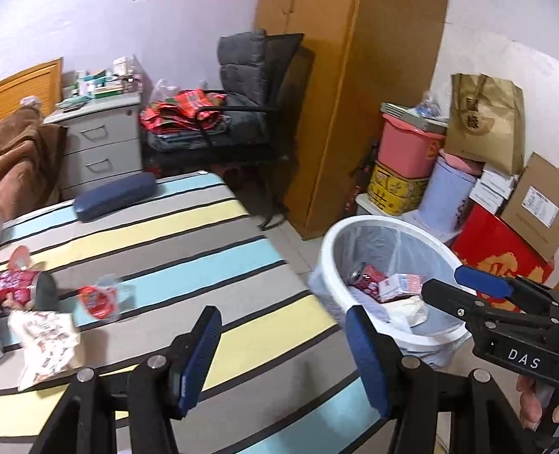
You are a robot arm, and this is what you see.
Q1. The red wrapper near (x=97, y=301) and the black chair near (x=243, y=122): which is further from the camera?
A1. The black chair.

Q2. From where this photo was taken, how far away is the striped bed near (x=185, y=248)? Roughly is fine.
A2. 30 cm.

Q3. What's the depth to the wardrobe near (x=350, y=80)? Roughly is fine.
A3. 74 cm.

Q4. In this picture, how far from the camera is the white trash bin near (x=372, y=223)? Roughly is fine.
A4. 40 cm.

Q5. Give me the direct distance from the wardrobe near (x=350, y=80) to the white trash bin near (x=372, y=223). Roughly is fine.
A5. 60 cm.

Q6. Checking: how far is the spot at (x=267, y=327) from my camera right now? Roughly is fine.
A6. 23 cm.

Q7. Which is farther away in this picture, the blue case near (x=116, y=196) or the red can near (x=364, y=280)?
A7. The red can.

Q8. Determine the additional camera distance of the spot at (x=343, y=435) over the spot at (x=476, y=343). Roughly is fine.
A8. 5 cm.

